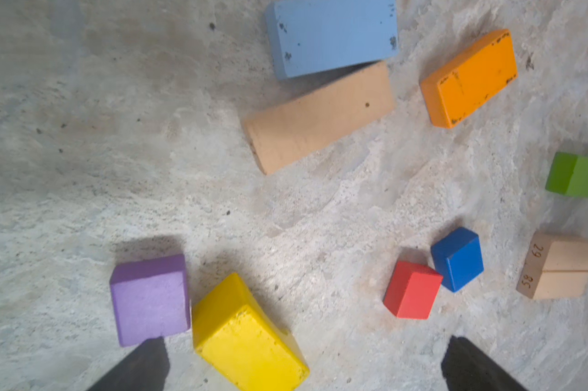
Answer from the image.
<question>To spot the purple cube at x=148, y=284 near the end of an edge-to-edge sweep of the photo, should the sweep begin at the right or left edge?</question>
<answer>right</answer>
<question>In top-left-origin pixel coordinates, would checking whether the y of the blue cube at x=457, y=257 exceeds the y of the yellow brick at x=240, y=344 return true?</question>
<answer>no</answer>
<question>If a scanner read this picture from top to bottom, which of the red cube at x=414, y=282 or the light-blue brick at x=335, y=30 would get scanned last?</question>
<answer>the red cube</answer>
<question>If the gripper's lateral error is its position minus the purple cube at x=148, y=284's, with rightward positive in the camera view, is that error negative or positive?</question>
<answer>positive</answer>
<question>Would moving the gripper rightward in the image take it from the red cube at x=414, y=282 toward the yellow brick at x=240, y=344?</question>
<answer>no</answer>
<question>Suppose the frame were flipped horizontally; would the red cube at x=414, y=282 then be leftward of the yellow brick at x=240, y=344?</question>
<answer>yes</answer>
